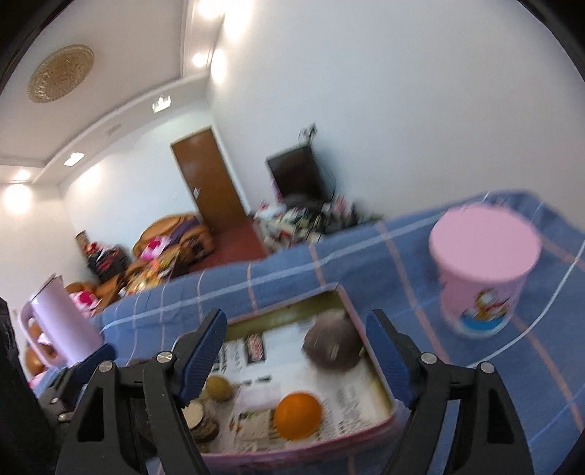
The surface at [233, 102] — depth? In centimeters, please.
238.7 centimeters.

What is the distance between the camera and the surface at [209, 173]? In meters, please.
3.933 meters.

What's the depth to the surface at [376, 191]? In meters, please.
1.206 meters.

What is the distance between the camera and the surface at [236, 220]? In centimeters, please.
435.4 centimeters.

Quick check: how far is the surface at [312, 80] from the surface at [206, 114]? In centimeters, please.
352.1 centimeters.

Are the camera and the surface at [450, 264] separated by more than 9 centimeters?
Yep.

